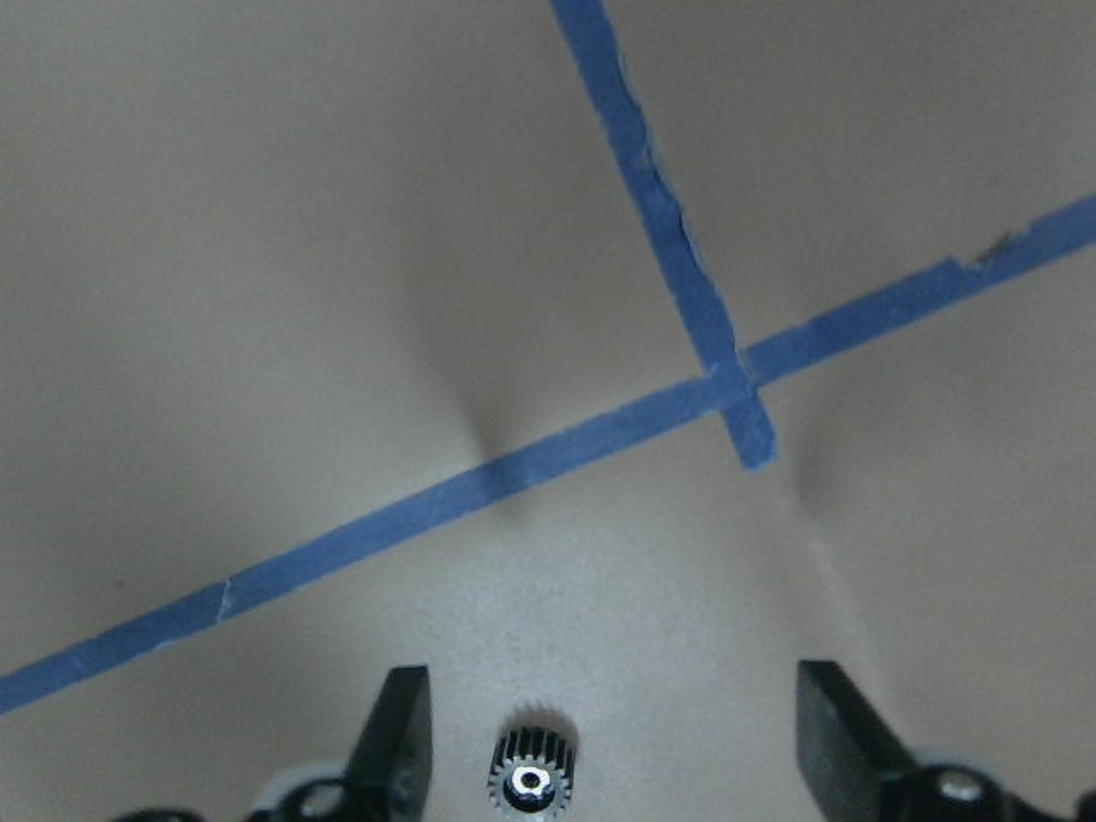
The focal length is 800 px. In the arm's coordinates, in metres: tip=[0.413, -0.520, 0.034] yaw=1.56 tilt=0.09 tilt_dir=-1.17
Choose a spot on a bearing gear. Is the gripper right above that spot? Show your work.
Bearing gear: at (531, 780)
Spot straight below the gripper: (612, 616)
Offset right in the image ~ -0.022 m
Offset up in the image ~ -0.045 m
Image right, in the arm's axes = (cos(yaw), sin(yaw)) = (cos(1.56), sin(1.56)) = (0.011, 1.000)
Image up, in the arm's axes = (-sin(yaw), cos(yaw)) = (-1.000, 0.011)
Move = offset right * image right + offset up * image up = -0.022 * (0.011, 1.000) + (-0.045) * (-1.000, 0.011) = (0.045, -0.022) m
New position = tip + move = (0.413, -0.520) + (0.045, -0.022) = (0.458, -0.542) m
Length of the move = sqrt(0.045**2 + (-0.022)**2) = 0.050 m
Lined up (within 0.02 m)? 0.050 >= 0.02, so no
